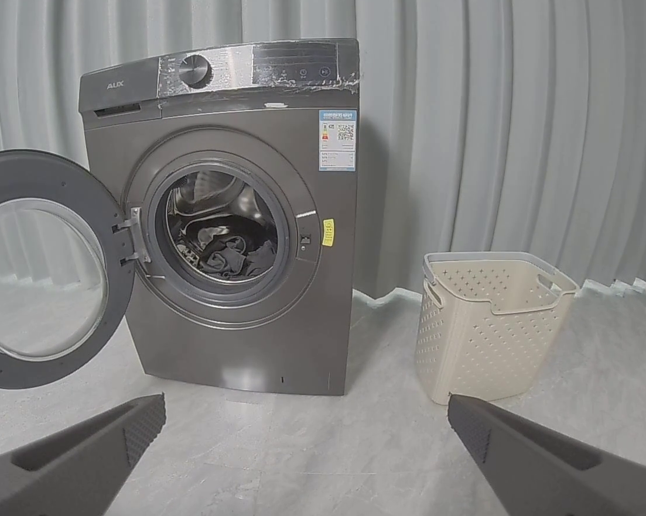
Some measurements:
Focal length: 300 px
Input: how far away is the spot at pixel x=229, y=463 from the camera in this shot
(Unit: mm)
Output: 597 mm.
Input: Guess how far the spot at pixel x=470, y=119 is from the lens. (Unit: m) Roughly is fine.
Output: 1.01 m.
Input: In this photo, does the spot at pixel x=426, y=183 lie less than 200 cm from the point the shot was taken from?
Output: Yes.
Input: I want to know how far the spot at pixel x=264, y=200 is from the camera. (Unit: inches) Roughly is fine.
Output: 23 in.
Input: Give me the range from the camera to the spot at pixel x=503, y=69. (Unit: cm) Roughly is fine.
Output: 90 cm.
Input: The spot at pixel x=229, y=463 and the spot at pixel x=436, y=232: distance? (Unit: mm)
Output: 1047 mm.
